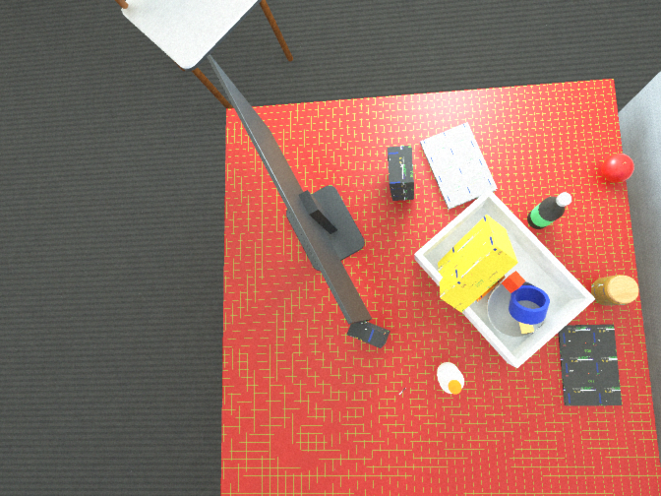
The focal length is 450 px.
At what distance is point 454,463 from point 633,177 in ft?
3.514

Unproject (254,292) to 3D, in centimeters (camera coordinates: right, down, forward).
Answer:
(-22.1, 13.2, 134.4)

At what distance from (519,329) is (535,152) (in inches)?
20.12

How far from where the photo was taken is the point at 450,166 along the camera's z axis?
1.265 metres

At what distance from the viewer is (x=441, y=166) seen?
1.270 meters

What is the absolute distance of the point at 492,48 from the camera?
79.16 inches

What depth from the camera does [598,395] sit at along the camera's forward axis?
1117mm

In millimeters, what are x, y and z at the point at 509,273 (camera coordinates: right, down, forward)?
(501, 70, 1209)

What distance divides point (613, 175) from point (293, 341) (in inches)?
39.27

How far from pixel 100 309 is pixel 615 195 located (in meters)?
2.157

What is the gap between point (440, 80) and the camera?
6.680ft

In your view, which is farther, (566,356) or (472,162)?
(472,162)

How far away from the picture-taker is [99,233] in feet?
7.363

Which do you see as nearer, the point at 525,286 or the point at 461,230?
the point at 525,286

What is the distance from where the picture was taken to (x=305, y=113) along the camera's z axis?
4.576ft

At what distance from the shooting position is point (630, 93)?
6.115 ft

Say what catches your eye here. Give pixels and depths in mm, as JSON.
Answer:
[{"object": "block", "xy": [513, 281], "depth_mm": 1098}, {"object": "bottle", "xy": [450, 378], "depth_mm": 1026}, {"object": "book", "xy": [457, 165], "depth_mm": 1261}, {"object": "box", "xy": [369, 334], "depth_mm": 1086}]
